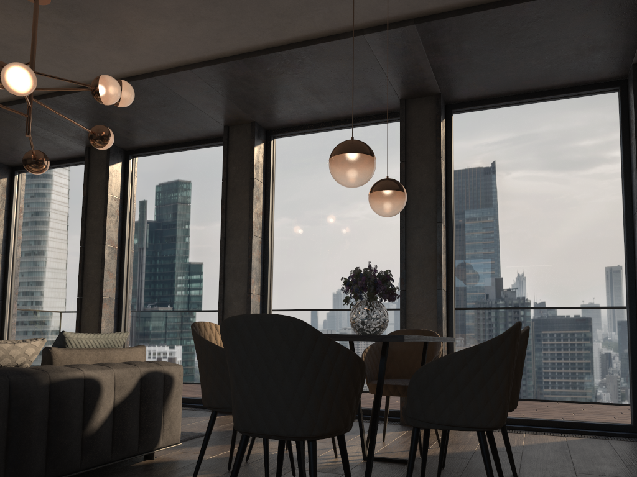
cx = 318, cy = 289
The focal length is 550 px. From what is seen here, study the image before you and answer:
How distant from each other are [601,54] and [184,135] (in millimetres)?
4155

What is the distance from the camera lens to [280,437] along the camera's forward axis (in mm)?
1979

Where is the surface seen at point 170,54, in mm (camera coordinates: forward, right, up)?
(4490, -1213, 1919)

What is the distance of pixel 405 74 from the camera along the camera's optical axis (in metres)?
4.68

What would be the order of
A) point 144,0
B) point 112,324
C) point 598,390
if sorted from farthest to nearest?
point 112,324, point 598,390, point 144,0

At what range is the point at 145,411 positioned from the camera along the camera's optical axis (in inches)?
124

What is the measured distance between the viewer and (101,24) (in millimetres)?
4075

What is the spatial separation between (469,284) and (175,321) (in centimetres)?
326

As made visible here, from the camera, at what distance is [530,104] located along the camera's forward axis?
4998 mm

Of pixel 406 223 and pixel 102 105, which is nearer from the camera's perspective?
pixel 406 223

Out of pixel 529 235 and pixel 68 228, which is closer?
pixel 529 235

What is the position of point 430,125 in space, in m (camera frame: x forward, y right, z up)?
(5.06, 1.03, 1.51)

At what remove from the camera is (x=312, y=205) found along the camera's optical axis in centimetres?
572

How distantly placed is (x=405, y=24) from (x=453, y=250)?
2026 mm

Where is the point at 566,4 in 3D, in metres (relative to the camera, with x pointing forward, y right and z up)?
(3.68, 1.66, 1.91)

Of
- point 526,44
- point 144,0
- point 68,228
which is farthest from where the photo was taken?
point 68,228

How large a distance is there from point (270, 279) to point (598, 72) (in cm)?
354

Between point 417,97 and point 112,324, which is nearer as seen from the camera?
point 417,97

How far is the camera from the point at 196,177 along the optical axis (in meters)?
6.29

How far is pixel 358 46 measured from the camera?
4.25 metres

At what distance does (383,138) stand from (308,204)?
1.00m

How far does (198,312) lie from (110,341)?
274 centimetres

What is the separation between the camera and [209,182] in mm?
6219
